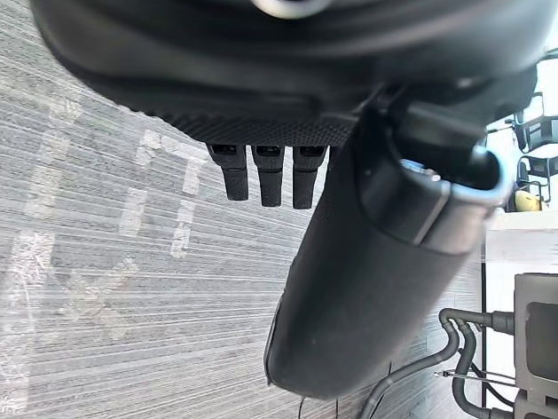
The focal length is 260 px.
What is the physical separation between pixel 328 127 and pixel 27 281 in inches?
24.39

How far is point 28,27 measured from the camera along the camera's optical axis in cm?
50.0

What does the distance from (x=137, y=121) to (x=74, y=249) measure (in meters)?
0.299

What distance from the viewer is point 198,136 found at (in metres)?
0.083

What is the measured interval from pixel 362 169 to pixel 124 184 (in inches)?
25.36

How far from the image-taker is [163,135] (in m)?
0.654

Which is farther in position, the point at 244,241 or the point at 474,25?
the point at 244,241

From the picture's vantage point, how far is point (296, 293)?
0.062 meters

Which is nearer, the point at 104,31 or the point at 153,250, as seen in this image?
the point at 104,31

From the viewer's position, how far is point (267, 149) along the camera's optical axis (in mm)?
126

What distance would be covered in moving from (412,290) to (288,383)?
0.046m

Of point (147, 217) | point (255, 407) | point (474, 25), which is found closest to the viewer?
point (474, 25)

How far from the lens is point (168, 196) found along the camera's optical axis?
64.9cm

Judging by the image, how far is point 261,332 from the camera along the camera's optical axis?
0.813m

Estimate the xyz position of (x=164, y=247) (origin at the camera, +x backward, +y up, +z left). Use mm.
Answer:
(-635, -90, 270)

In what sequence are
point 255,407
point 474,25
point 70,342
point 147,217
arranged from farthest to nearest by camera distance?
point 255,407 > point 147,217 > point 70,342 > point 474,25

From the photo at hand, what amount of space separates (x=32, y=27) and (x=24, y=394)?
0.657 meters

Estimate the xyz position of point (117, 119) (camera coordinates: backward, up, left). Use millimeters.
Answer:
(-591, 192, 344)

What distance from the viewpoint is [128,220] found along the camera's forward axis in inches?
23.07

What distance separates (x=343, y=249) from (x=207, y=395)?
0.812 metres

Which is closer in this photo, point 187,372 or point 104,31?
point 104,31

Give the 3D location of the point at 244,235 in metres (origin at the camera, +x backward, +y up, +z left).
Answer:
(-0.795, -0.079, 0.102)

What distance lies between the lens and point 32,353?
0.459 metres
